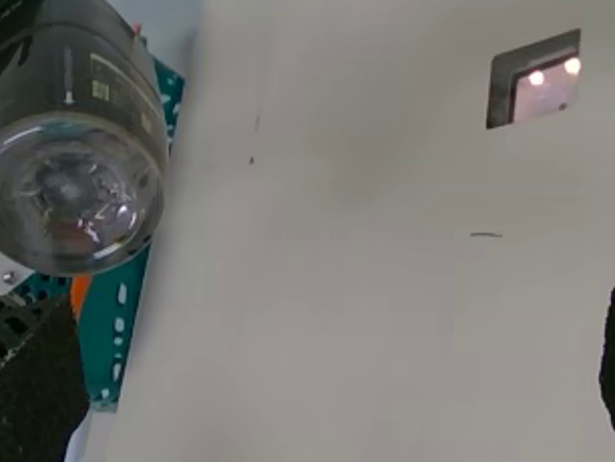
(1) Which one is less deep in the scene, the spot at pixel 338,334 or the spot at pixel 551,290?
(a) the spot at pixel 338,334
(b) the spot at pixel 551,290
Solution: b
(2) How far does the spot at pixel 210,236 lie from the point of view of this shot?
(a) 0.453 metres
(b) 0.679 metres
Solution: b
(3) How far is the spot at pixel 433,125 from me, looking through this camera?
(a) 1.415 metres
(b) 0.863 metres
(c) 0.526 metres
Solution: c
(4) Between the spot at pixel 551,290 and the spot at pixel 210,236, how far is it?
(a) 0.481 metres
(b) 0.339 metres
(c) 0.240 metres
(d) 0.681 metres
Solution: b
